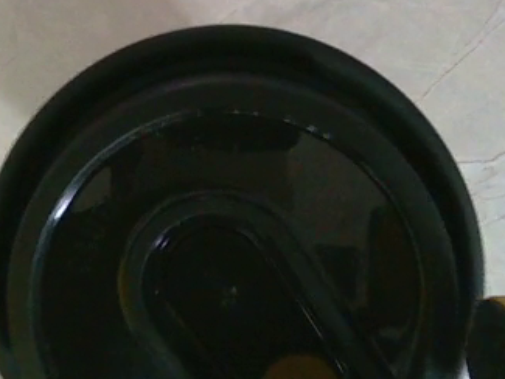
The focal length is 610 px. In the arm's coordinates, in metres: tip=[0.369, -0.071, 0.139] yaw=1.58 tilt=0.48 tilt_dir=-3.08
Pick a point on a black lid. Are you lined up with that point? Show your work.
Black lid: pixel (229, 258)
Going straight down, the gripper lands at: (195, 309)
Offset right in the picture ≈ 0.006 m
Offset up in the picture ≈ 0.009 m
Picture right, in the arm's axes = (cos(yaw), sin(yaw)) = (cos(1.58), sin(1.58)) = (-0.009, 1.000)
Picture up, in the arm's axes = (-sin(yaw), cos(yaw)) = (-1.000, -0.009)
Move = offset right · picture right + offset up · picture up = 0.006 · (-0.009, 1.000) + 0.009 · (-1.000, -0.009) = (-0.009, 0.006) m
Goal = tip + move = (0.369, -0.071) + (-0.009, 0.006) = (0.360, -0.065) m
Distance to move = √((-0.009)² + 0.006²) = 0.011 m
Lined up (within 0.02 m)? 0.011 < 0.02, so yes
